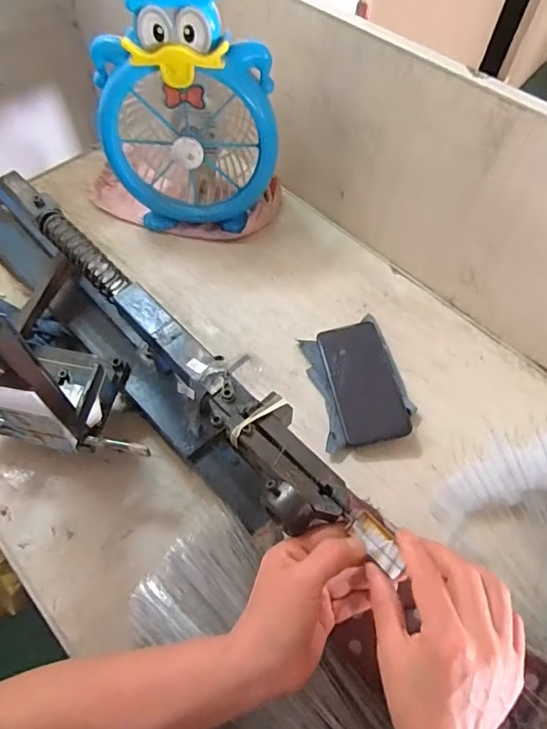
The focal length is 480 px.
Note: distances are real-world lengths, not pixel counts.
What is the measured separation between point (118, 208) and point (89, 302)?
23.3cm

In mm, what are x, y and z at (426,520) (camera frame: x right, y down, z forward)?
(165, 168, 511)

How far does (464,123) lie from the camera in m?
0.517

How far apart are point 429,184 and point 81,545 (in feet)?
1.905

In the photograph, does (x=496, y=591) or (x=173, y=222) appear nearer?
(x=496, y=591)

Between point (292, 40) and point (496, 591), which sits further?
point (292, 40)

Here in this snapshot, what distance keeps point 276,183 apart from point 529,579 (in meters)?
0.627

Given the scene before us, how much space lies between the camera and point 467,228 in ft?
1.946

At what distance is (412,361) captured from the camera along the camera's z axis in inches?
24.36

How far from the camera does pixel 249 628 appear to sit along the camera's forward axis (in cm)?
31.1

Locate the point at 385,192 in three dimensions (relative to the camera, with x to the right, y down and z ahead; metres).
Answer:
(0.151, -0.232, 0.648)

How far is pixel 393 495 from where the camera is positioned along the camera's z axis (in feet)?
1.727

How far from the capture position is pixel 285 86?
26.01 inches

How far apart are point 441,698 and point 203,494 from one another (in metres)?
0.306

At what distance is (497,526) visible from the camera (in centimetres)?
50.5

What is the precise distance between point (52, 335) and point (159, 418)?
217 millimetres

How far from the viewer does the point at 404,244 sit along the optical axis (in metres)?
0.673

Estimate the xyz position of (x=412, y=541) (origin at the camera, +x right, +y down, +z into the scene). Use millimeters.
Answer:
(97, 123, 331)

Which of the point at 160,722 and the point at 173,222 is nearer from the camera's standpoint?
the point at 160,722

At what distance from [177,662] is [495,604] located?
208mm

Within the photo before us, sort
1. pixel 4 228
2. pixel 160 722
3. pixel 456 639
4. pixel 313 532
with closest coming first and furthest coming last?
pixel 456 639, pixel 160 722, pixel 313 532, pixel 4 228

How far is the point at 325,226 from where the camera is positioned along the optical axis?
0.741m

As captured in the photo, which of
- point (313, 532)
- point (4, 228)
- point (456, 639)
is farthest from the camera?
point (4, 228)
